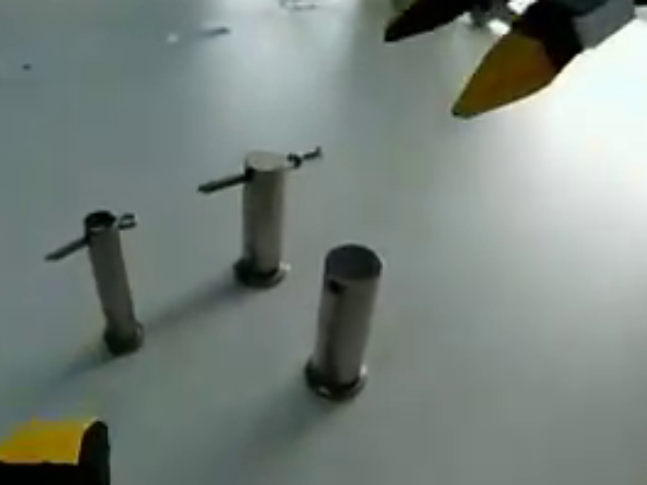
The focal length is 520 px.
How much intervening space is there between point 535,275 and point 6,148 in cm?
37.3

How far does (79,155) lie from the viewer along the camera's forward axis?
0.330 metres

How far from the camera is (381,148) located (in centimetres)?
39.0

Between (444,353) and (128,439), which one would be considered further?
(444,353)

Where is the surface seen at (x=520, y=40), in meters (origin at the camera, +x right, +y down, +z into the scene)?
(0.088, -0.091, 0.209)

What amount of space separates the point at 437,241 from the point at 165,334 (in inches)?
6.50

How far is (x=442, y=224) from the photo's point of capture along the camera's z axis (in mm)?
318

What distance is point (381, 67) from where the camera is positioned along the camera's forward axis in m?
0.548

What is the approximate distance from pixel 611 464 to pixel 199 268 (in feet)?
0.715

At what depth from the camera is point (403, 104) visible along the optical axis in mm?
466

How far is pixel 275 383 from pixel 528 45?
0.185 meters

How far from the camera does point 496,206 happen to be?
1.122 ft

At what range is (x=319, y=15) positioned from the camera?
70.4cm

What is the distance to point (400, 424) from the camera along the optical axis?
201 millimetres

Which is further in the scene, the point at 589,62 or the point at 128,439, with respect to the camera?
the point at 589,62

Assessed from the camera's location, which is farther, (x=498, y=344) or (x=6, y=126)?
(x=6, y=126)

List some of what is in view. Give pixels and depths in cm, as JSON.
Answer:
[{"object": "bare pin", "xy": [349, 319], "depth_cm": 18.3}]

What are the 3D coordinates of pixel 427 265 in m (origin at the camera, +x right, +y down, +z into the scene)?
(0.058, 0.013, 0.284)
